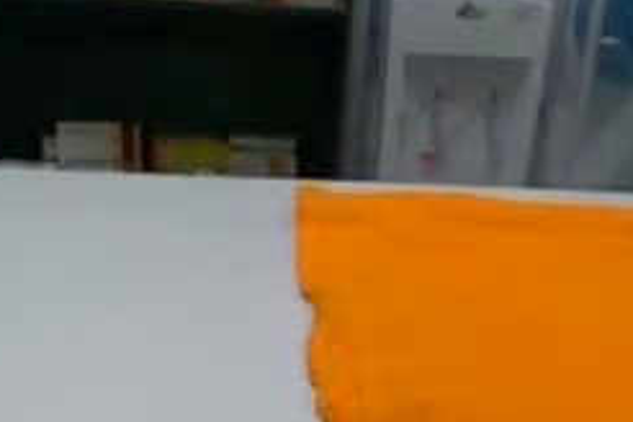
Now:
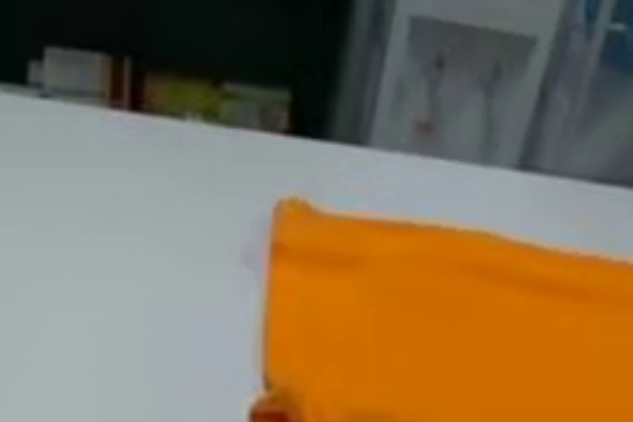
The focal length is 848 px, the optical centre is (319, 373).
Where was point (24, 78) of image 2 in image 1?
[39, 154]
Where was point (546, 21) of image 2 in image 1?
[538, 44]
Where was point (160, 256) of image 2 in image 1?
[196, 302]
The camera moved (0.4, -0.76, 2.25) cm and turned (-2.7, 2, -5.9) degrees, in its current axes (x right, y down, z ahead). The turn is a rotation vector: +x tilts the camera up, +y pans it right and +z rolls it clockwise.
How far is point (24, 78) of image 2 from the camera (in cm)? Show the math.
In image 1: (39, 154)
Lens distortion: small
With the camera's turn undone = (39, 154) rotated by (2.7, -2, 5.9) degrees = (28, 78)
Parallax in x = 28 - 24 = 4 px, too small to triangulate
Estimated depth ≈ 185.3 cm
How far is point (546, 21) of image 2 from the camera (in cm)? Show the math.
In image 1: (538, 44)
Lens distortion: small
With the camera's turn undone = (538, 44) rotated by (2.7, -2, 5.9) degrees = (545, 24)
Parallax in y = 24 - 21 = 3 px, too small to triangulate
Estimated depth ≈ 150.3 cm
